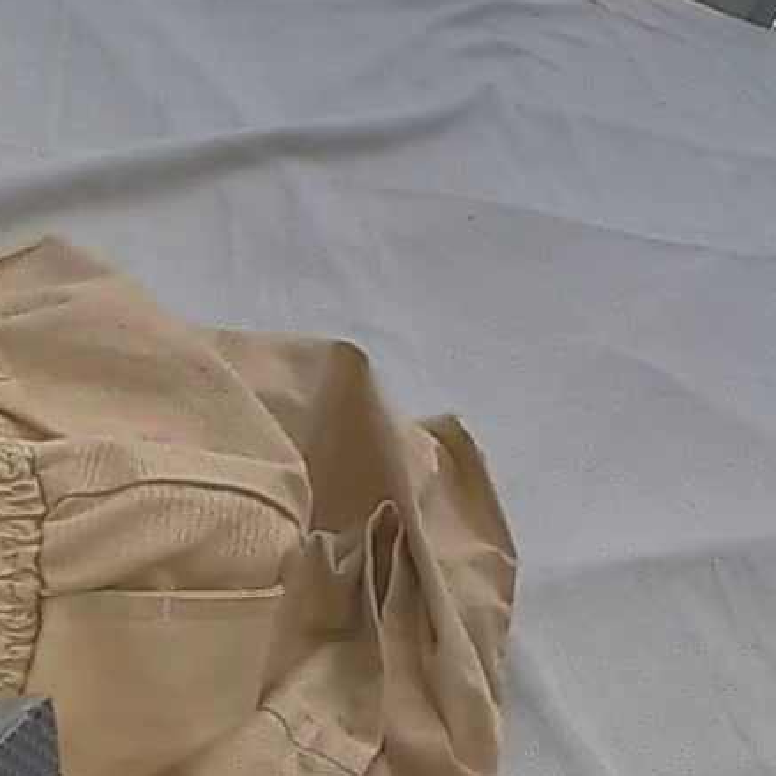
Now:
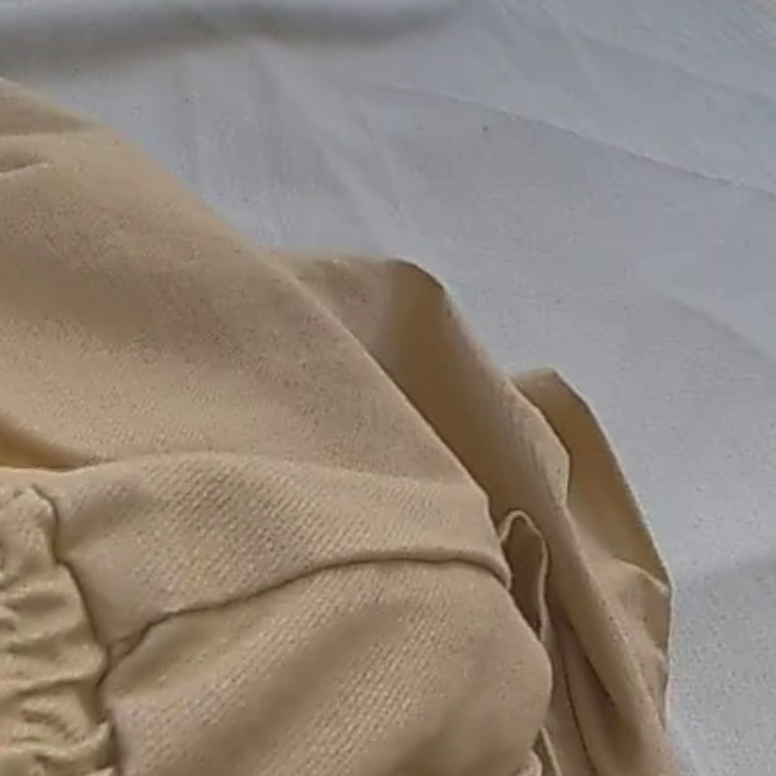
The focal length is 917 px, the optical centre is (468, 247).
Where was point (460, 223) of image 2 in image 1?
[437, 300]
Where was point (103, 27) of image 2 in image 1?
[167, 160]
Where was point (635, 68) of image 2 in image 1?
[636, 144]
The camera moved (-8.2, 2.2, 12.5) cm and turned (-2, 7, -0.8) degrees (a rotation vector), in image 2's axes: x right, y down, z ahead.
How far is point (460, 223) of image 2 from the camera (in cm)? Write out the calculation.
Match in image 1: (437, 300)
Lens distortion: small
With the camera's turn undone = (437, 300) rotated by (2, -7, 0.8) degrees = (323, 267)
Parallax in x = 323 − 460 = -137 px
Pixels from centre = 323 − 468 = -145 px
Depth = (focal length × move right − pixels from centre × move ahead) ÷ parallax = (917 × (-8.2) − (-145) × 12.5) ÷ (-137) = (-7519.4 − (-1812.5)) ÷ (-137) = -5706.9 ÷ (-137) = 41.7 cm
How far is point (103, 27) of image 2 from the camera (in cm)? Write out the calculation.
Match in image 1: (167, 160)
Lens distortion: too large to triangulate
Estimated depth ≈ 36.2 cm
